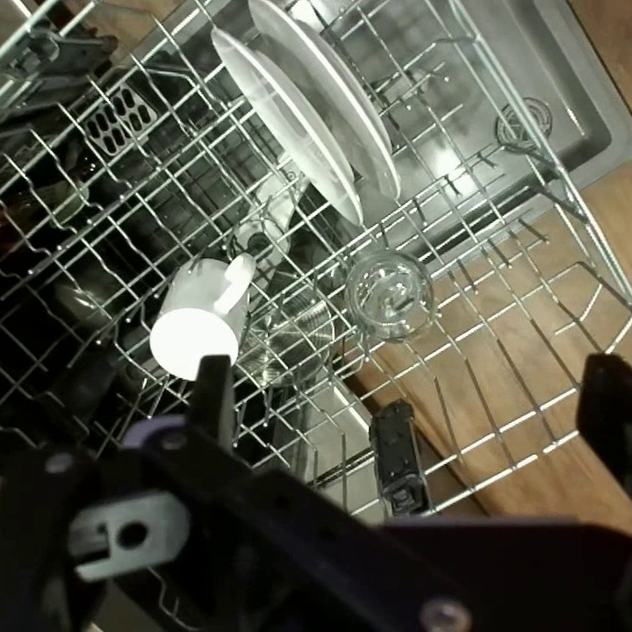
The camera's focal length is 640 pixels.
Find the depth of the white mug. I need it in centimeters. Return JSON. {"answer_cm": 57.9}
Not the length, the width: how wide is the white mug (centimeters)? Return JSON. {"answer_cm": 7.7}
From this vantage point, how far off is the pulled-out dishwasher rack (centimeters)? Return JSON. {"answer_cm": 50.8}
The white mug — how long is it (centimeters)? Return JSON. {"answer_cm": 12.2}
